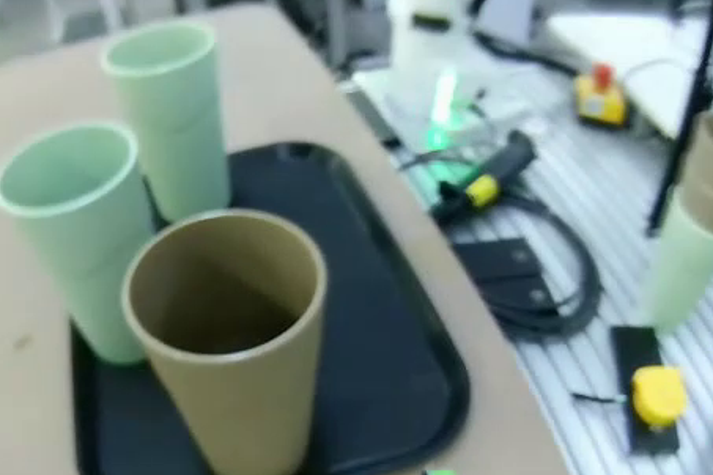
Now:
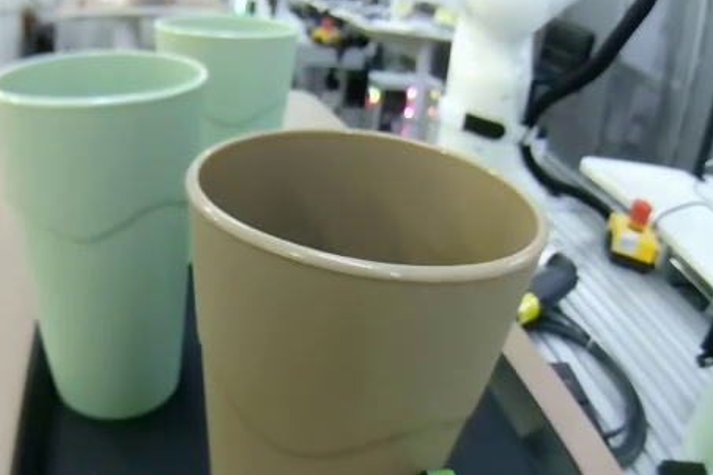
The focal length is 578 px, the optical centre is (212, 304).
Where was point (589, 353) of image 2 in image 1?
[549, 221]
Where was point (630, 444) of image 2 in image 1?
[583, 309]
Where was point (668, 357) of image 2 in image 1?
[629, 219]
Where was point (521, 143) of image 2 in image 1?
[469, 32]
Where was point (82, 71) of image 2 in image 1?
[56, 146]
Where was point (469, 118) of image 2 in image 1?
[416, 18]
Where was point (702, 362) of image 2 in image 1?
[649, 232]
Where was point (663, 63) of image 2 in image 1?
out of view
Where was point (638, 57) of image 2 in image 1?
out of view
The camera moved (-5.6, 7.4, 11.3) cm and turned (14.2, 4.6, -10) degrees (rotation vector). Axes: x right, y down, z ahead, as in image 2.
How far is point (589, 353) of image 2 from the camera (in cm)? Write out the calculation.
Match in image 1: (549, 221)
Lens distortion: too large to triangulate
Estimated depth ≈ 55.3 cm
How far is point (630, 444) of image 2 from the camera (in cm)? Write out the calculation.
Match in image 1: (583, 309)
Lens distortion: too large to triangulate
Estimated depth ≈ 43.6 cm
